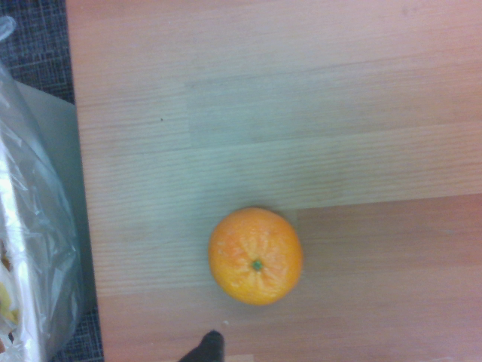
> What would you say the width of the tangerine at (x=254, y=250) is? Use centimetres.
5.2
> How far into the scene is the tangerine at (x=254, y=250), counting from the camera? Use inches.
9.6
